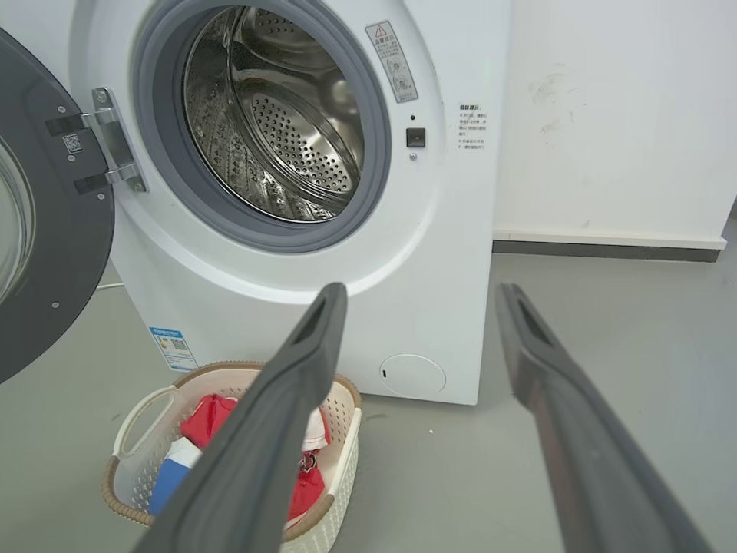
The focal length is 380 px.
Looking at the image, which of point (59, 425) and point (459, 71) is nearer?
point (459, 71)

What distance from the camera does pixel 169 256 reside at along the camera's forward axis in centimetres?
62.8

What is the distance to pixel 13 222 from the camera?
46.8cm

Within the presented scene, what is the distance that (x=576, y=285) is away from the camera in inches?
37.55

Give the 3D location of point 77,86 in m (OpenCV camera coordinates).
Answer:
(-0.373, -0.244, 0.512)

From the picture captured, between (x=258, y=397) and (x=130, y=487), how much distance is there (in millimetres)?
574

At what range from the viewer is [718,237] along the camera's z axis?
92.1 cm

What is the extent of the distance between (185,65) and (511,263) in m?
0.891

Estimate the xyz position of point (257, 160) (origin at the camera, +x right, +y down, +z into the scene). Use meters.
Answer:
(-0.250, -0.265, 0.890)

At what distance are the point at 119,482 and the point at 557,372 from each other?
599 mm

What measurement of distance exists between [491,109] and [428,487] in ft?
1.771

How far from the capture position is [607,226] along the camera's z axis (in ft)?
3.241

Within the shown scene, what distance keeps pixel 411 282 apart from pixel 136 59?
1.454ft

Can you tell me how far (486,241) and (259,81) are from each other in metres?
0.651

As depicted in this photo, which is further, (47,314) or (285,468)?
(47,314)

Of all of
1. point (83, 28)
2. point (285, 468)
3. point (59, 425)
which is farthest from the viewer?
point (59, 425)

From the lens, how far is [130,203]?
603mm

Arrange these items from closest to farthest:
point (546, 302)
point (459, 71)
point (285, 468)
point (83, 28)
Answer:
point (285, 468) < point (459, 71) < point (83, 28) < point (546, 302)

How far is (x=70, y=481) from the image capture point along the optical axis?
0.662 meters

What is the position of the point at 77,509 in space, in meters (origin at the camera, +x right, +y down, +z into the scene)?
(-0.451, 0.361, 0.618)

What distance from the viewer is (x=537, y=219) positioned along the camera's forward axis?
1.031 metres

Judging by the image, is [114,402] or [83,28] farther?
[114,402]

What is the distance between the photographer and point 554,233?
1.039 m
